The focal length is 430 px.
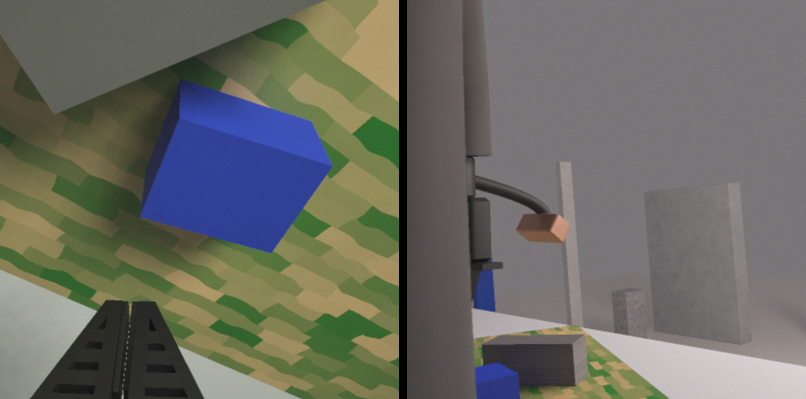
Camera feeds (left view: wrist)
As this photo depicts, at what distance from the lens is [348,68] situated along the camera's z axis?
155 millimetres

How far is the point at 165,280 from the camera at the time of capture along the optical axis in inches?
8.94

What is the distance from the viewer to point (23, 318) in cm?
24.8

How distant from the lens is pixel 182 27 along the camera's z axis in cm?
10.2

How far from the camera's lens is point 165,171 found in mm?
145

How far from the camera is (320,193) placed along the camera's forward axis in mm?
192

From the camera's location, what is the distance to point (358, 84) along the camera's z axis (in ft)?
0.523

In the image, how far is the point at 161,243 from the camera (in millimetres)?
210
